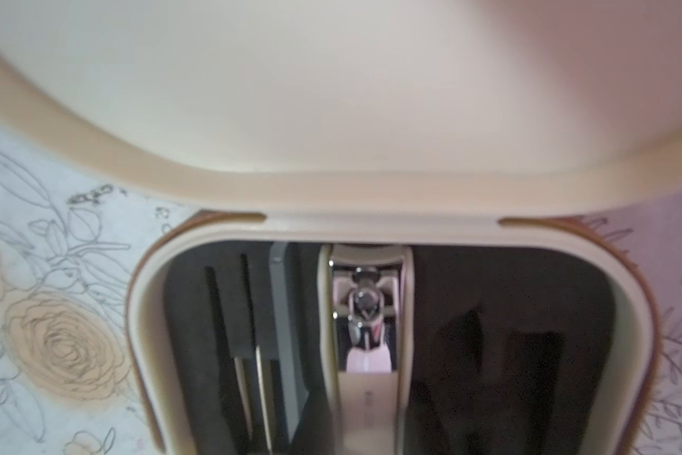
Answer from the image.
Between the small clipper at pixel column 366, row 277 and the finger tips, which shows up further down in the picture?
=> The finger tips.
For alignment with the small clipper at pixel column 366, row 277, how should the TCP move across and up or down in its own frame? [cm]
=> 0.0 cm left; 3.9 cm up.
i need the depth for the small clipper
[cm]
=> ~8.0 cm.
